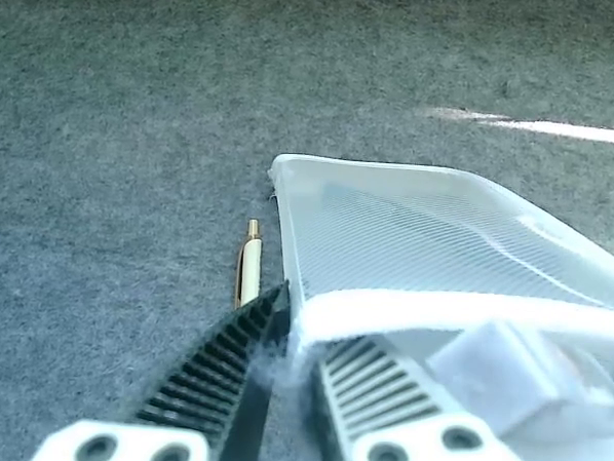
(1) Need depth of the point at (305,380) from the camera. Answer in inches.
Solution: about 4.1 in
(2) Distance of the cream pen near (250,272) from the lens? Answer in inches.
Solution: about 10.4 in
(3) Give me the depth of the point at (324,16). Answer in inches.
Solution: about 13.2 in
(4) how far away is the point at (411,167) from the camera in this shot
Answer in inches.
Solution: about 11.7 in
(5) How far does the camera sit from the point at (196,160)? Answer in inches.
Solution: about 11.7 in
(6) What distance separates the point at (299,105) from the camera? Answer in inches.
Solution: about 12.3 in
